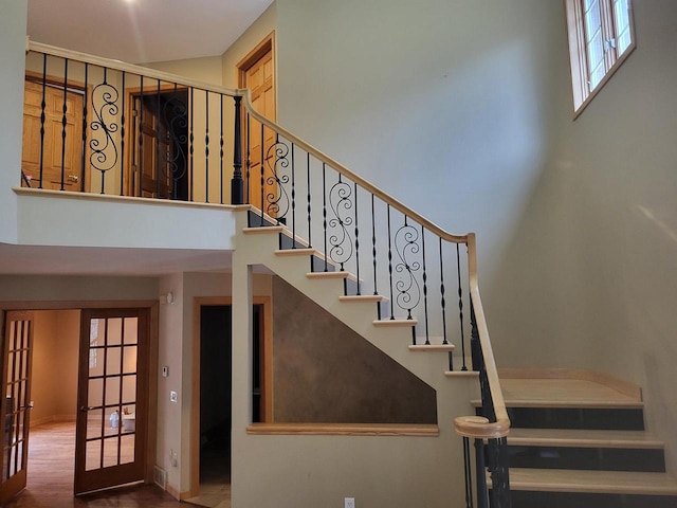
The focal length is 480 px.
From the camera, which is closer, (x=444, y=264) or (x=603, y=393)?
(x=603, y=393)

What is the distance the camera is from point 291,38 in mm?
5102

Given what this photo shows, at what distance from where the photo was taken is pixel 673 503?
2.61m

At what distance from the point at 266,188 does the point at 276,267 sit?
6.07 feet

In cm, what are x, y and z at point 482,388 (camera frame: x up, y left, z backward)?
(-87, -94, -308)

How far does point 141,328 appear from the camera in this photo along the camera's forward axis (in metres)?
5.71

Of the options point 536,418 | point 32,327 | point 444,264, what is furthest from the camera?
point 32,327

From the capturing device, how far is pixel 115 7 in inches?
203

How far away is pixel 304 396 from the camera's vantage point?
4793mm

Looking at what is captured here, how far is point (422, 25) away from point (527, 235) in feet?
7.78

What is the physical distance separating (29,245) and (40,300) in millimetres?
2530

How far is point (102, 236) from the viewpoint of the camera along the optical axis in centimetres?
320

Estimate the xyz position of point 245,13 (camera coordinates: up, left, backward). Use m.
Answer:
(2.70, 1.04, -5.34)

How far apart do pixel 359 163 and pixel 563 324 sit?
2.47m

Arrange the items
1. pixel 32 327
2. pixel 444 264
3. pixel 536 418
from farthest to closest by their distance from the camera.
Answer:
1. pixel 32 327
2. pixel 444 264
3. pixel 536 418

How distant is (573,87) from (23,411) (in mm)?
6535

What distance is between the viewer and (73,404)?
8.83 m

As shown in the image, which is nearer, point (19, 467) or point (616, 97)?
point (616, 97)

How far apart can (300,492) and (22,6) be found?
377 centimetres

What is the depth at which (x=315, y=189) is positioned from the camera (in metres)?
4.94

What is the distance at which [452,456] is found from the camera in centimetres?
328

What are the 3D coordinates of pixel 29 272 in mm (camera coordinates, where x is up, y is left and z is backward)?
(-187, 3134, -4816)
